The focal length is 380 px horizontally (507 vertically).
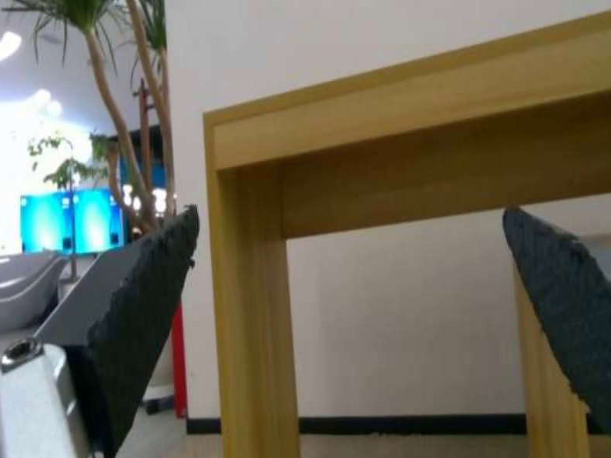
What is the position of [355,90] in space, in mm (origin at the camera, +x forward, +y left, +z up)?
(702, -96, 198)

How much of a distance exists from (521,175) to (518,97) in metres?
0.316

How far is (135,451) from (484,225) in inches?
53.67

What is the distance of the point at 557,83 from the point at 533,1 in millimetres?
685

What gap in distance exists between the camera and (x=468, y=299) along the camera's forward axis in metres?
1.180

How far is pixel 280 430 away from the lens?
972 mm

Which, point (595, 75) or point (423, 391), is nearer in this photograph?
point (595, 75)

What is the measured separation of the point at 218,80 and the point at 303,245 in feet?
1.911

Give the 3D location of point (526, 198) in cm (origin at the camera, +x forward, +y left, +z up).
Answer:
(86.4, -53.1, 5.4)

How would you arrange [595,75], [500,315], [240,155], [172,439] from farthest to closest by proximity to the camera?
1. [172,439]
2. [500,315]
3. [240,155]
4. [595,75]

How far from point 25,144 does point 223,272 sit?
6472 millimetres

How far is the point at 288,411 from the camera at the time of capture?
3.406 ft

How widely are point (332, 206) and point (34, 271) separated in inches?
240.72

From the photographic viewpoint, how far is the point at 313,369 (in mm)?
1335

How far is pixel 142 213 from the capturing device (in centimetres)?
178.4

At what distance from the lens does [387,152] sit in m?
0.948

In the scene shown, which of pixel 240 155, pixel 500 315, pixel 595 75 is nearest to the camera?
pixel 595 75

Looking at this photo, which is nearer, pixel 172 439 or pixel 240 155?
pixel 240 155

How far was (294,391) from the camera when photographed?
1.084 meters

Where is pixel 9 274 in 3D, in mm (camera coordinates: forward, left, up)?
(5411, 4161, -480)

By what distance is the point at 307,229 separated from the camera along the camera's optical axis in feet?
3.513

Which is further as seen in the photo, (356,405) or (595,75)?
(356,405)

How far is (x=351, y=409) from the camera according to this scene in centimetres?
128.3
